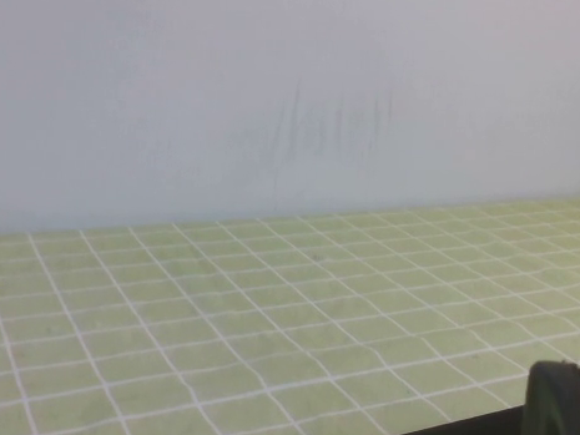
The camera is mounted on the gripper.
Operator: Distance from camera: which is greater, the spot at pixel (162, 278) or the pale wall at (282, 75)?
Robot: pale wall at (282, 75)
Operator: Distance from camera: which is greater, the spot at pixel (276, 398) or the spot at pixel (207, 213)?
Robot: spot at pixel (207, 213)
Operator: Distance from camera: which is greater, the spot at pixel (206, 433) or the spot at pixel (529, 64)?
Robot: spot at pixel (529, 64)
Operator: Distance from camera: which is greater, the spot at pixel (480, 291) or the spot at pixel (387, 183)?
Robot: spot at pixel (387, 183)
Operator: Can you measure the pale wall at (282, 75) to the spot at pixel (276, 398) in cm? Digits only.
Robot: 40.7
